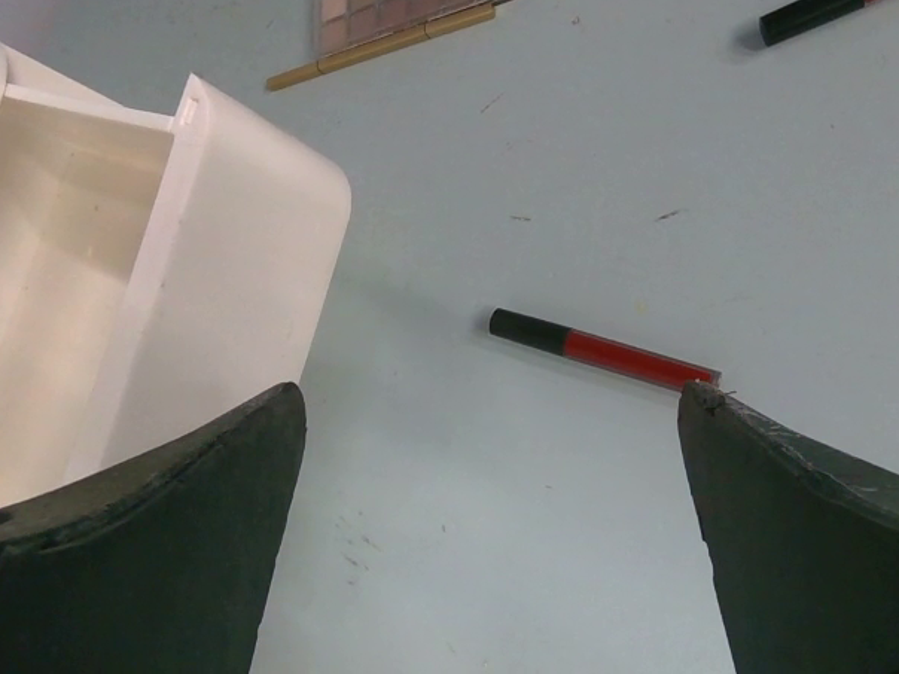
For the makeup @ column 838, row 0 to have a larger x coordinate than the red gloss tube @ column 535, row 332, which way must the x-axis increase across the image: left or right?
right
When the wrist drifts right in the image from above the red gloss tube @ column 535, row 332, is it going away from or toward the makeup @ column 838, row 0?
toward
If someone viewed this photo upside down, would the makeup @ column 838, row 0 look lower than the red gloss tube @ column 535, row 332 to them?
yes
